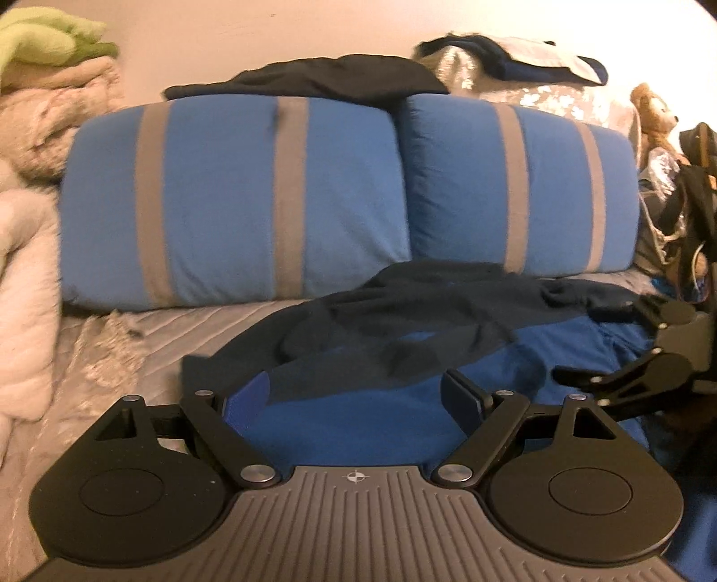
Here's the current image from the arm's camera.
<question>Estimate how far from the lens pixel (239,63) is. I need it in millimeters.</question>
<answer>About 599mm from the camera.</answer>
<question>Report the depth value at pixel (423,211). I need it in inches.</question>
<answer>About 19.5in from the camera.</answer>
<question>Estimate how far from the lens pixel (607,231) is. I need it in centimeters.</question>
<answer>I'd estimate 53.4cm.</answer>
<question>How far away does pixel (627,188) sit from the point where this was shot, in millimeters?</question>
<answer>Maybe 513mm.</answer>
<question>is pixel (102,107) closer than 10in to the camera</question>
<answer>no</answer>
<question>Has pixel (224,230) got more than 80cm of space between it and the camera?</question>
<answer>no</answer>
